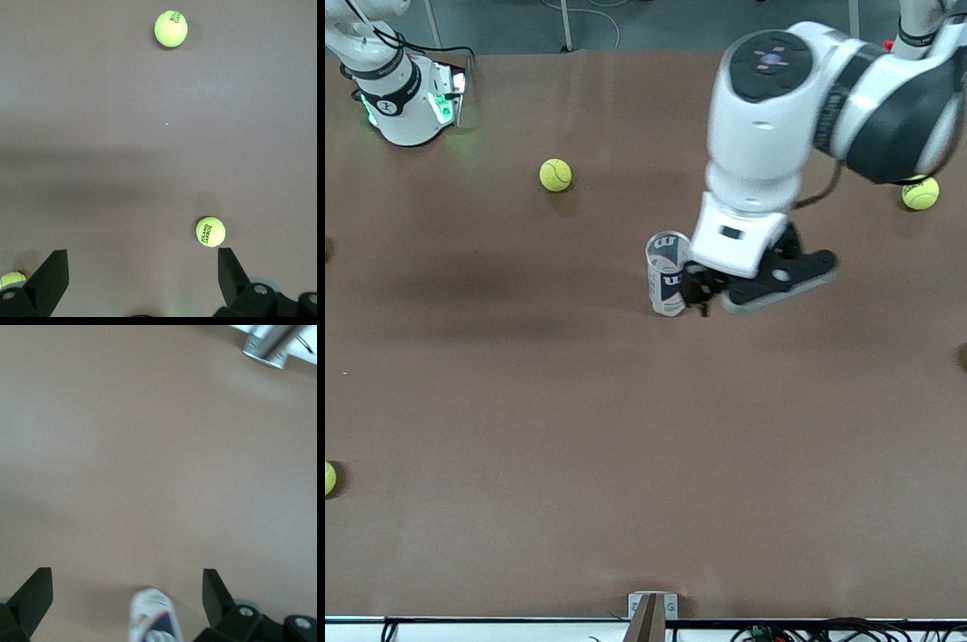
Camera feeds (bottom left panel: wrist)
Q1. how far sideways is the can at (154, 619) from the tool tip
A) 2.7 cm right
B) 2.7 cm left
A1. A

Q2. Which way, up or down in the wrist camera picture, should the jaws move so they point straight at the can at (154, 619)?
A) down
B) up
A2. A

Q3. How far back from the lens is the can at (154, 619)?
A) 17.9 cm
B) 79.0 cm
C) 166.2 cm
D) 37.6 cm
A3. D

